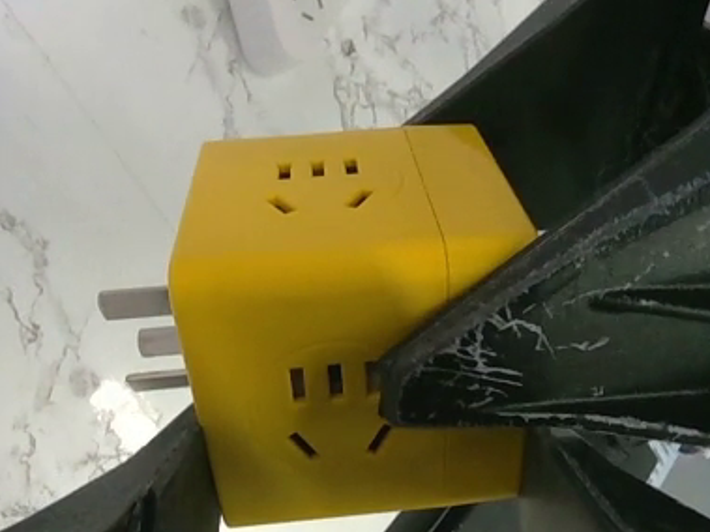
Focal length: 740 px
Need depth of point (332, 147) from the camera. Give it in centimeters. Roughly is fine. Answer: The depth is 15 cm.
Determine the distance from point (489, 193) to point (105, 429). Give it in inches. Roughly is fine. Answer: I'd say 10 in.
